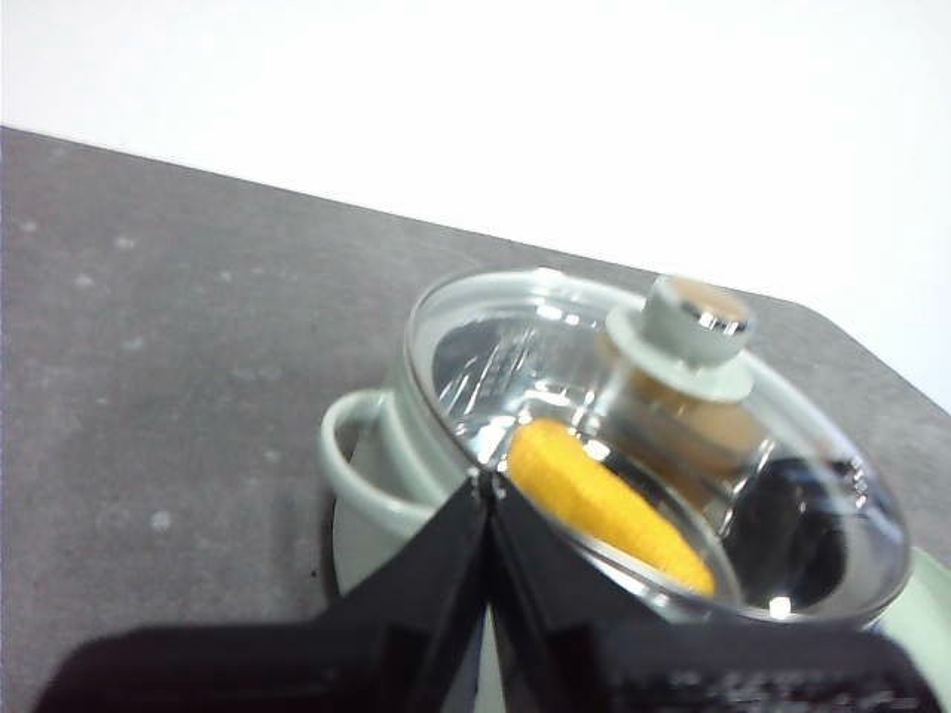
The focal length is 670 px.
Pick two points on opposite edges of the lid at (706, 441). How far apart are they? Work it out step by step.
True size ≈ 23.7 cm
Opposite edges: (448, 282), (907, 565)
Apparent size = sqrt((907 - 448)^2 + (565 - 282)^2) = 539 px
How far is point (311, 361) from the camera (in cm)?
49.3
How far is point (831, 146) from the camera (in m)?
0.895
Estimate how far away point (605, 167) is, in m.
0.837
